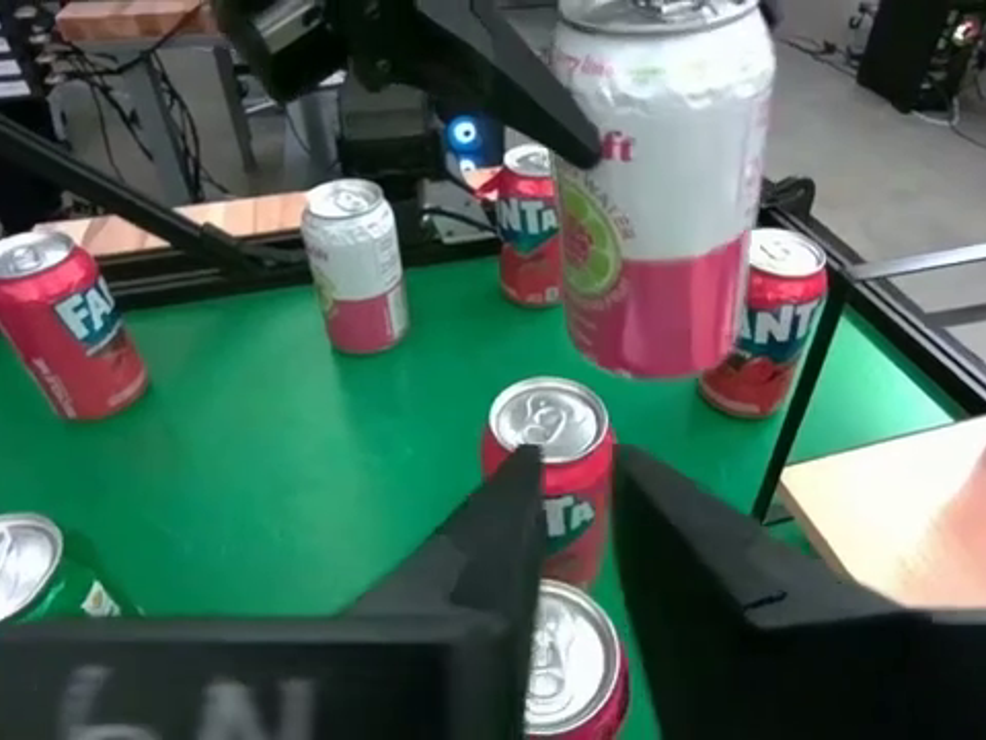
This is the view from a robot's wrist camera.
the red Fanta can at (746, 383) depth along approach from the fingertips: 32 centimetres
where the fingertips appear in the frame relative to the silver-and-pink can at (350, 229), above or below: below
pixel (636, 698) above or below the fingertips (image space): below
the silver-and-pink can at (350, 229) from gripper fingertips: 38 centimetres
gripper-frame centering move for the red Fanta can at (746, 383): right by 14 centimetres; down by 11 centimetres
